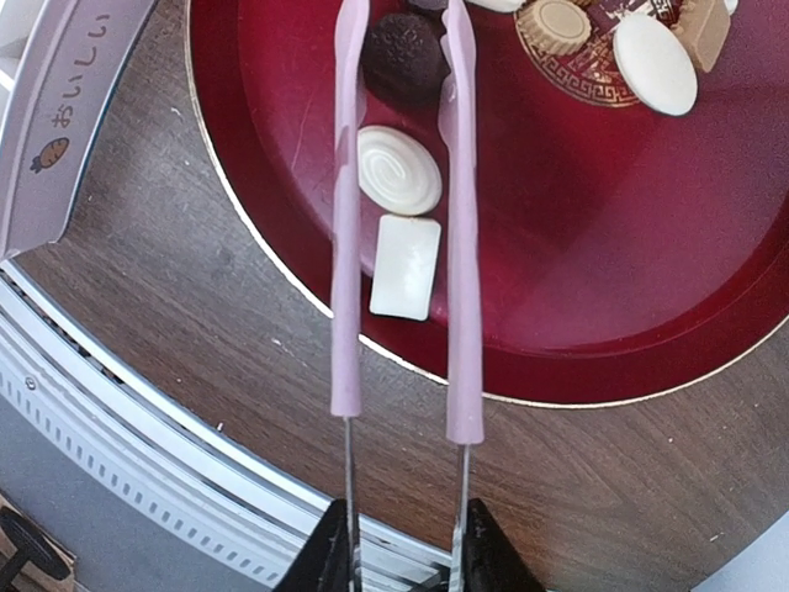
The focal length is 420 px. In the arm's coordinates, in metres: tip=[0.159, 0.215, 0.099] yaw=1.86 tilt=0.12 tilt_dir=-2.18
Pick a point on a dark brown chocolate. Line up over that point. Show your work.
Dark brown chocolate: at (403, 64)
Spot straight below the gripper: (422, 353)
Error right in the picture ~ -0.003 m
Error up in the picture ~ 0.112 m
Picture right, in the arm's axes = (cos(yaw), sin(yaw)) = (cos(1.86), sin(1.86)) = (-0.285, 0.958)
Picture up, in the arm's axes = (-sin(yaw), cos(yaw)) = (-0.958, -0.285)
Move = error right * picture right + error up * picture up = -0.003 * (-0.285, 0.958) + 0.112 * (-0.958, -0.285) = (-0.106, -0.035) m
Goal = tip + move = (0.159, 0.215) + (-0.106, -0.035) = (0.053, 0.180) m
Length of the move = sqrt((-0.106)**2 + (-0.035)**2) = 0.112 m
Lined up already (within 0.02 m)? 0.112 >= 0.02, so no
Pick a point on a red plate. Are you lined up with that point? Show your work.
Red plate: at (634, 225)
Spot straight below the gripper: (422, 353)
Error right in the picture ~ 0.088 m
Error up in the picture ~ 0.057 m
Picture right, in the arm's axes = (cos(yaw), sin(yaw)) = (cos(1.86), sin(1.86)) = (-0.285, 0.958)
Picture up, in the arm's axes = (-sin(yaw), cos(yaw)) = (-0.958, -0.285)
Move = error right * picture right + error up * picture up = 0.088 * (-0.285, 0.958) + 0.057 * (-0.958, -0.285) = (-0.080, 0.068) m
Goal = tip + move = (0.159, 0.215) + (-0.080, 0.068) = (0.079, 0.283) m
Length of the move = sqrt((-0.080)**2 + 0.068**2) = 0.105 m
Lined up (within 0.02 m)? 0.105 >= 0.02, so no
